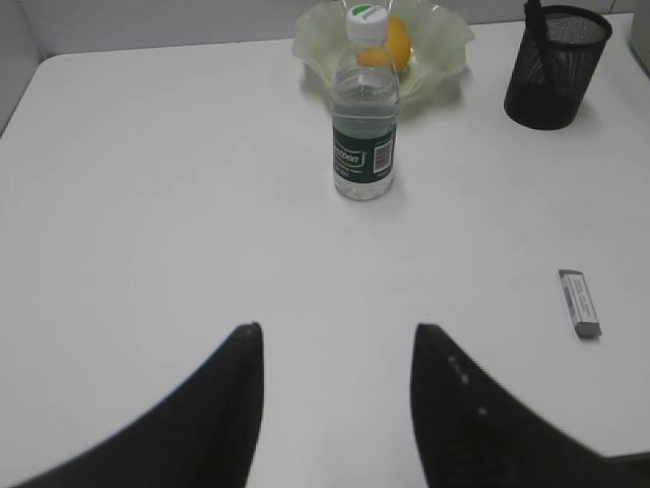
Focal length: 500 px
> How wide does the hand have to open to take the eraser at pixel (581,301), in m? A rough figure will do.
Roughly 0.02 m.
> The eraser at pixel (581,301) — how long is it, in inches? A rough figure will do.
Estimated 2 in.
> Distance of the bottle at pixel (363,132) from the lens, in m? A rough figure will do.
Depth: 0.42 m.
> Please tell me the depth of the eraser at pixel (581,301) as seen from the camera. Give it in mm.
It's 393 mm away.
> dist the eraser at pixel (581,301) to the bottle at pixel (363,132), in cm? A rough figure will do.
That's roughly 22 cm.
